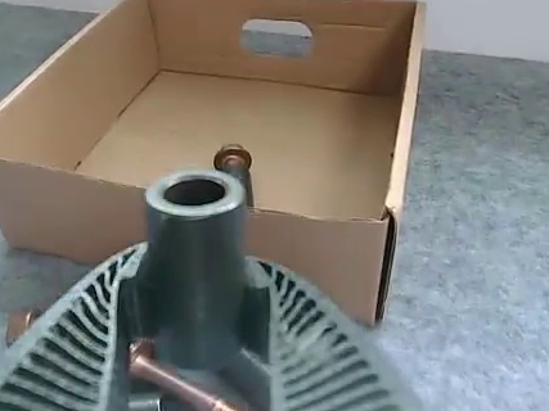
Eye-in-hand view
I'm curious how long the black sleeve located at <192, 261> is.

around 3.8 cm

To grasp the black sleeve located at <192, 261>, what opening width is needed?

around 2.0 cm

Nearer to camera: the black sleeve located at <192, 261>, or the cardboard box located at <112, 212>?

the black sleeve

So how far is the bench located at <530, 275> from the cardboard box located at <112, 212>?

around 18.6 cm

